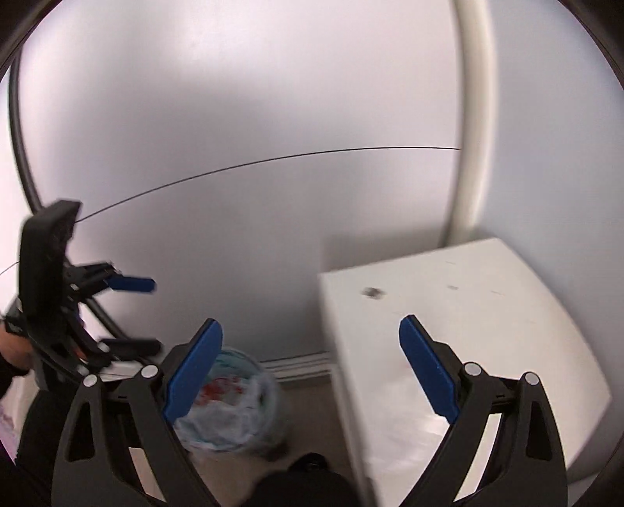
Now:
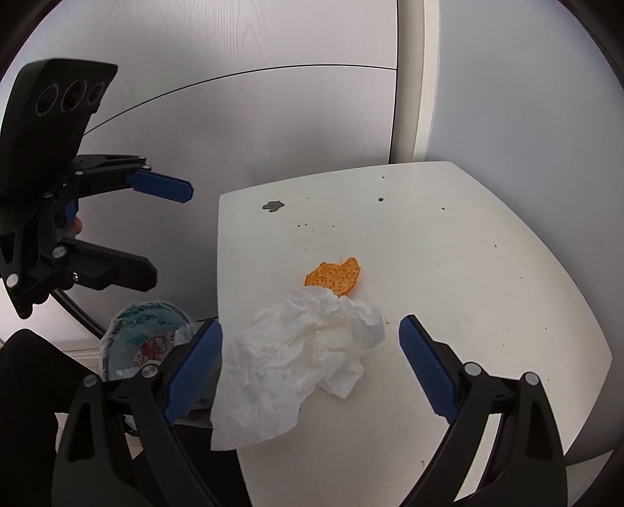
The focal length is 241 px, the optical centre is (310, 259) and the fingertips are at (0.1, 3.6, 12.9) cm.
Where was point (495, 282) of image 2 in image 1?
[530, 352]
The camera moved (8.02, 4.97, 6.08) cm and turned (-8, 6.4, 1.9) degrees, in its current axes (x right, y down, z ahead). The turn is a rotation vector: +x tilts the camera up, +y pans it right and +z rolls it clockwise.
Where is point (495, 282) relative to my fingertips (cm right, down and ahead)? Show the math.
Same point in image 1: (530, 352)
Lens distortion: too large to triangulate
Estimated depth ≈ 17.5 cm
Right of the camera ≈ 17.3 cm
Down from the camera ≈ 2.1 cm
From the fingertips = (right, down, depth) - fingertips = (17.3, 2.1, 17.5) - (0.1, 3.6, 12.9) = (17.2, -1.5, 4.6) cm
Between the fingers? no
